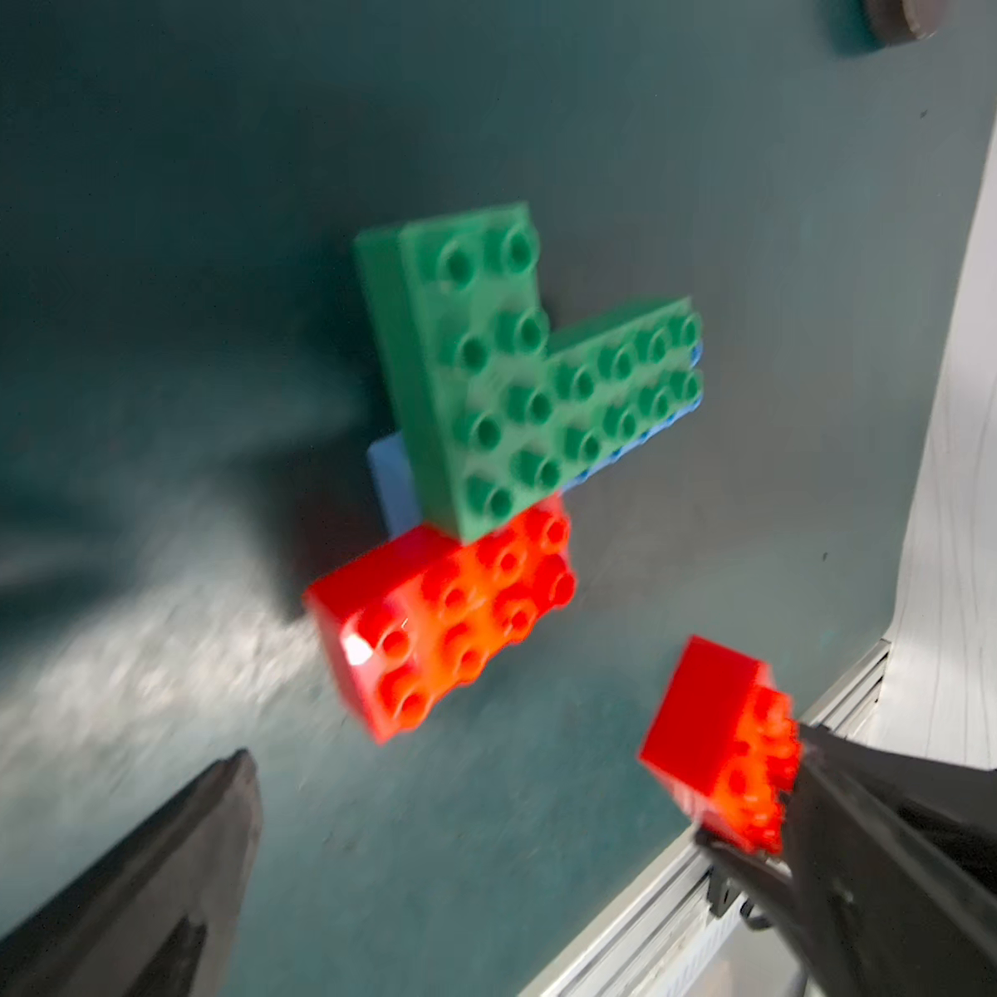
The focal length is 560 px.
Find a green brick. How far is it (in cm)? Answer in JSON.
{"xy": [514, 400], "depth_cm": 12.1}
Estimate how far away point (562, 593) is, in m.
0.147
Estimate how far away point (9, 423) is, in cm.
9.6
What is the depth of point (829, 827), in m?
0.086
